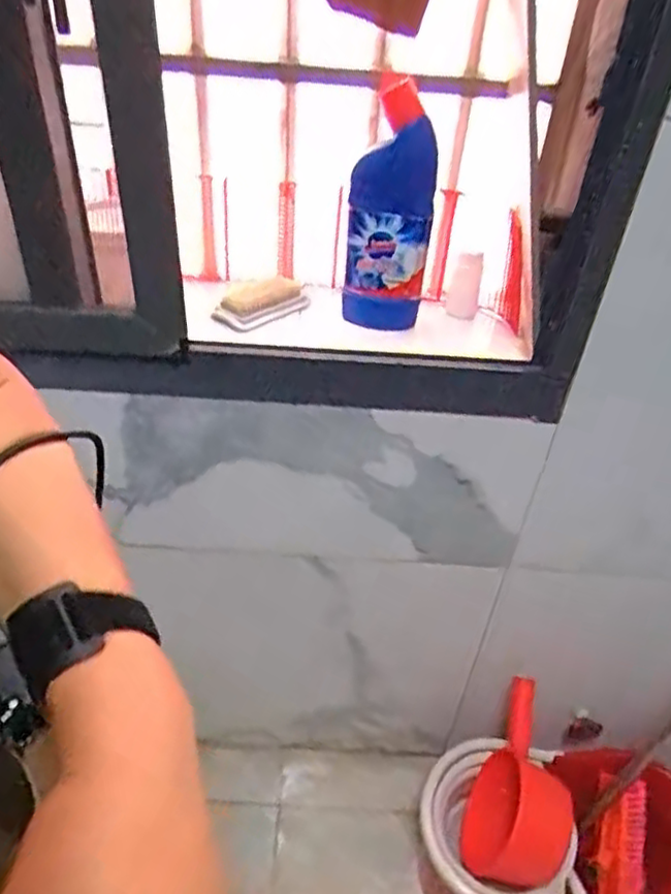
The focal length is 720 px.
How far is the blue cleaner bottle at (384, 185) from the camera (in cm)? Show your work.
Edge pixels: (404, 75), (378, 330)
Actual size: about 29.9 cm
Apparent size = sqrt((404 - 378)^2 + (330 - 75)^2) = 256 px
Distance = focal length * actual size / apparent size = 720 * 29.9 / 256 = 84.1 cm
